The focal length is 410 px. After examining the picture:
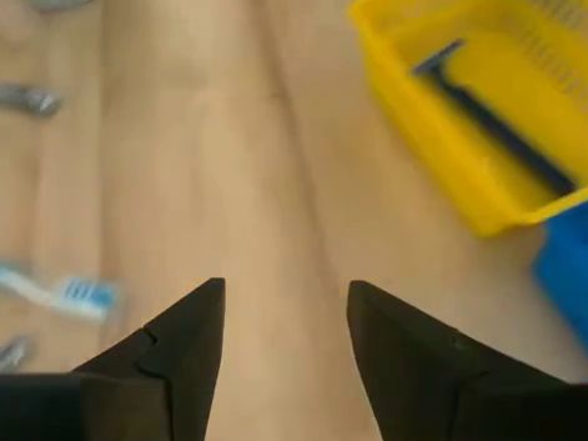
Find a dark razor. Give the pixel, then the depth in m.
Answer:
(490,116), 0.245 m

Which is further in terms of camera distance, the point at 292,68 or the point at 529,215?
the point at 292,68

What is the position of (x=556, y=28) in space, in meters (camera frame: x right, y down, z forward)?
(0.145, -0.107, 0.239)

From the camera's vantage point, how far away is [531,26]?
252mm

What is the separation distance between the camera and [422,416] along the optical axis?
2.79 inches

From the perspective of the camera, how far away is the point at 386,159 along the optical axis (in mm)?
250

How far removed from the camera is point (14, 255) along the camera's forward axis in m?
0.244

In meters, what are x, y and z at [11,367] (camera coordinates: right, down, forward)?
(-0.162, 0.085, 0.216)

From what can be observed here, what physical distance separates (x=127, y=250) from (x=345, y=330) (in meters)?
0.136

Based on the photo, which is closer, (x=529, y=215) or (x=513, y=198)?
(x=529, y=215)

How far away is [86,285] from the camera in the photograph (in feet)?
0.754

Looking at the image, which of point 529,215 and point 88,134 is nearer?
point 529,215

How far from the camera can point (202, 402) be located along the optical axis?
0.079 m

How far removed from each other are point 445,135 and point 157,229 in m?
0.167

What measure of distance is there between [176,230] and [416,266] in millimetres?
139

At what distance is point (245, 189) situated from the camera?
0.819 feet

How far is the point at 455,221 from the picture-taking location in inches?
9.12

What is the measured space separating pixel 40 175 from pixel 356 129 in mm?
218
